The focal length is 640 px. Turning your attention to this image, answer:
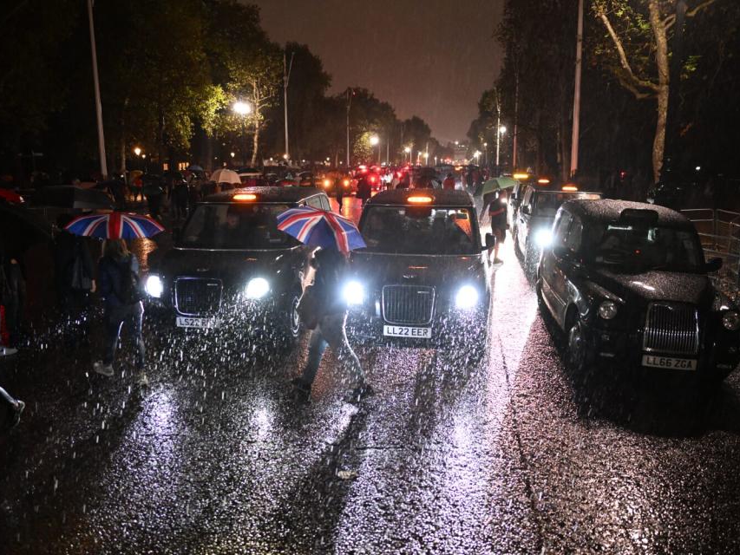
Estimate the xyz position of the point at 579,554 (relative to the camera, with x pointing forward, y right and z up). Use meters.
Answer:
(4.07, 1.32, -1.75)

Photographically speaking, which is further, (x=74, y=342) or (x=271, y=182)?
(x=271, y=182)

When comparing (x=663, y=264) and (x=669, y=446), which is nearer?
(x=669, y=446)

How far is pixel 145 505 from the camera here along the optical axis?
4621 millimetres

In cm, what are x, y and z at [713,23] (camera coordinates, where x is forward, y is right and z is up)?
(2480, 1319, 974)

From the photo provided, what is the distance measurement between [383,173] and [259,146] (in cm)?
3749

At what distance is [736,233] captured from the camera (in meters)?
17.2

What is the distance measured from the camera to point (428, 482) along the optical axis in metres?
4.97

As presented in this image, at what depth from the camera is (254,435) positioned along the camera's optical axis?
581 centimetres

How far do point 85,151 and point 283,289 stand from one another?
36913mm

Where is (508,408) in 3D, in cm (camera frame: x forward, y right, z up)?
(651, 140, -133)

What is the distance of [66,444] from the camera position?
5.58 meters

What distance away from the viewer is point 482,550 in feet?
13.4

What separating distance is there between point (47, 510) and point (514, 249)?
15.6m

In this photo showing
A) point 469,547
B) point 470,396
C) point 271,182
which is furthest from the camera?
point 271,182

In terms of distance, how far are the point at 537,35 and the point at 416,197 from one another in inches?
1381

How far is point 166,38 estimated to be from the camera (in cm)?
3866

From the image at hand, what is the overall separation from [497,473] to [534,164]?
66226mm

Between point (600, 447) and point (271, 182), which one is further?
point (271, 182)

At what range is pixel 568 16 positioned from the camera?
37.0m

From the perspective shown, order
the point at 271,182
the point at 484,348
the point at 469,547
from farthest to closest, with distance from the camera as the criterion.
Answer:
1. the point at 271,182
2. the point at 484,348
3. the point at 469,547

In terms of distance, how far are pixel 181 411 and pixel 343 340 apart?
1770 millimetres

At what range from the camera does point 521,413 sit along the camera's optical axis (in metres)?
6.41
